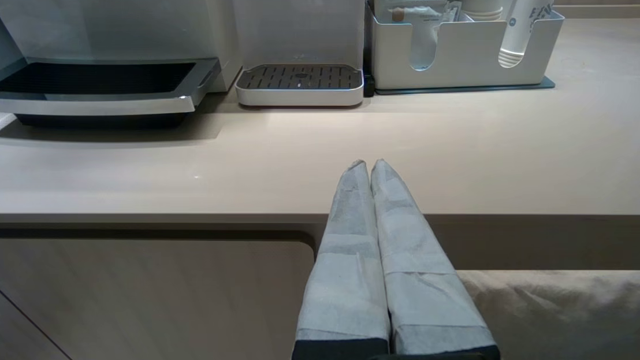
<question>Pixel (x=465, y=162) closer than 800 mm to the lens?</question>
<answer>yes</answer>
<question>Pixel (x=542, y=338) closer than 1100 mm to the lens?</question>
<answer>yes</answer>
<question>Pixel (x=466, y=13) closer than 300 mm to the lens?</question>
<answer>no</answer>
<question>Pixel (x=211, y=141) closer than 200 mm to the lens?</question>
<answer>no</answer>
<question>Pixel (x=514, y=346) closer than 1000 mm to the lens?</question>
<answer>yes</answer>
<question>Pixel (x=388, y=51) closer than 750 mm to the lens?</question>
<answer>yes</answer>
